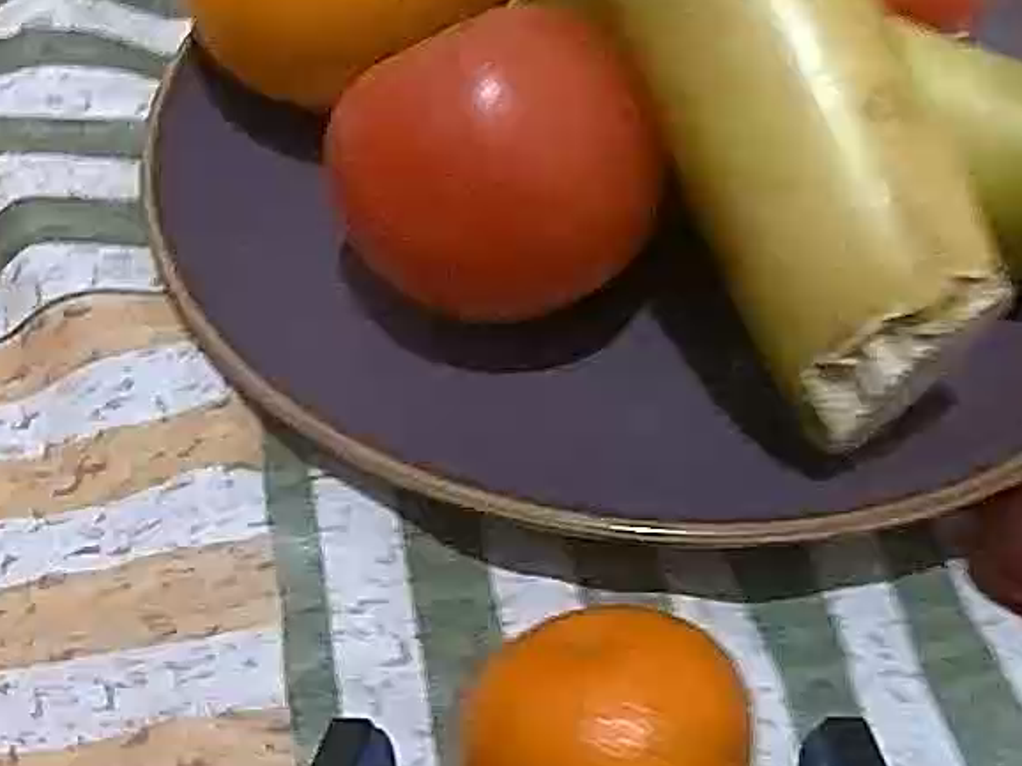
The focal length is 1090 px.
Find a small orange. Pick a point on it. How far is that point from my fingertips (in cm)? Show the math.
Where the fingertips would meet: pixel (603, 753), depth ~ 13.1 cm
Small orange: pixel (607, 742), depth ~ 11.6 cm
Forward = object depth - fingertip depth = 11.6 - 13.1 = -1.5 cm
Right of the fingertips ~ 0.0 cm
Down from the fingertips ~ -0.5 cm
Straight-line distance = sqrt(forward**2 + right**2 + down**2) = sqrt((-1.5)**2 + 0.0**2 + (-0.5)**2) = 1.6 cm
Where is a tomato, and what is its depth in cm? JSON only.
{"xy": [494, 161], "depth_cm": 14.2}
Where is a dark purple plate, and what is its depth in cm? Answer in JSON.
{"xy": [653, 425], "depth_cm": 16.1}
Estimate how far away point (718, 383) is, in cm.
17.0
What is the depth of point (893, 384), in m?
0.137
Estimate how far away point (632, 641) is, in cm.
12.6
